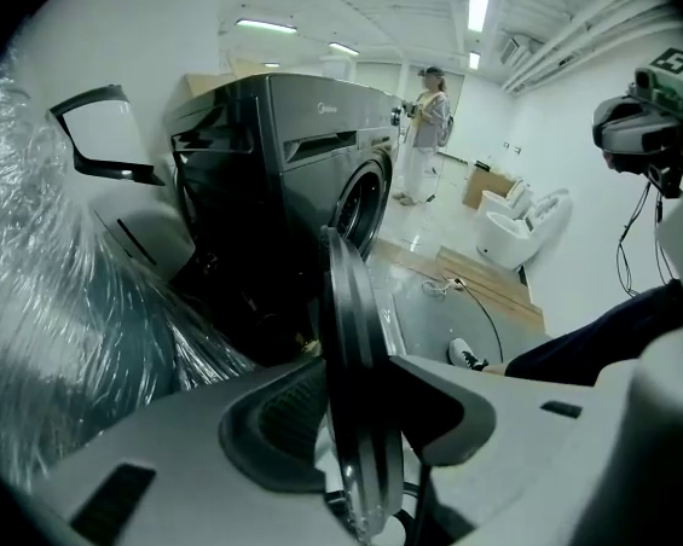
Q1. Estimate the distance between the camera and point (435, 210). Use millimeters.
A1. About 2184 mm.

Q2. So how far away from us is point (498, 236) in this picture, in millimeters?
A2. Depth: 1430 mm.

Q3. what depth is point (254, 146) at
Use millimeters.
A3. Around 217 mm.

Q4. What's the distance to point (383, 112) from the camera position, in millimeters?
A4. It's about 362 mm away.

Q5. How far is point (231, 123) from where the picture was taken, in millimeters?
A5. Maybe 204 mm.

Q6. distance camera point (418, 282)
Use millimeters.
A6. I'd say 1030 mm.

